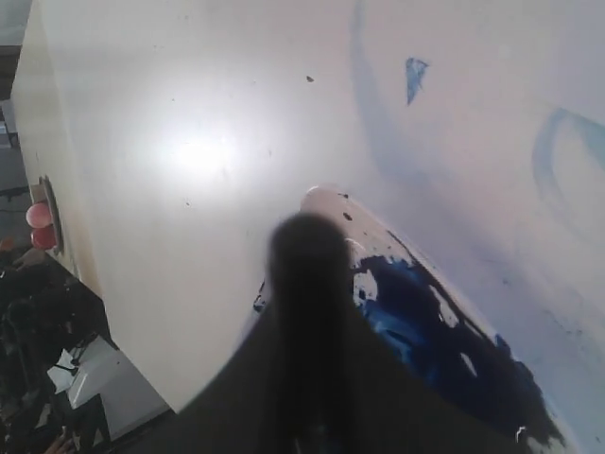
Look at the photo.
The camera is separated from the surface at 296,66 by 27 centimetres.
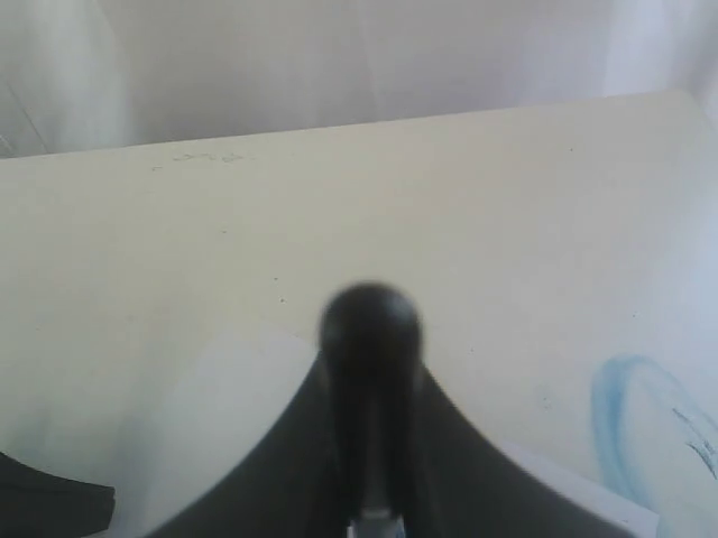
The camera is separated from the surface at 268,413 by 37 centimetres.
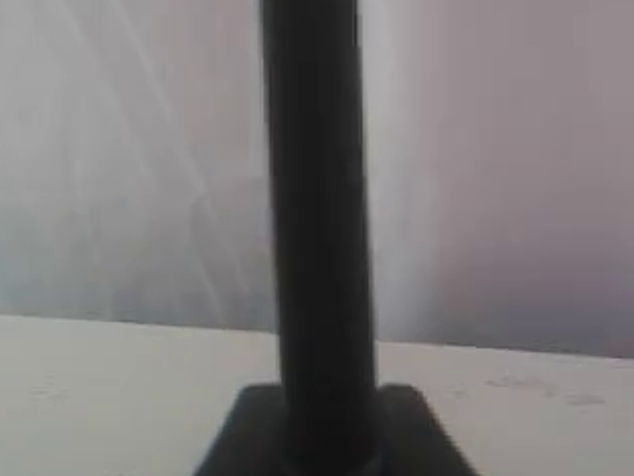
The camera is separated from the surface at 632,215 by 66 centimetres.
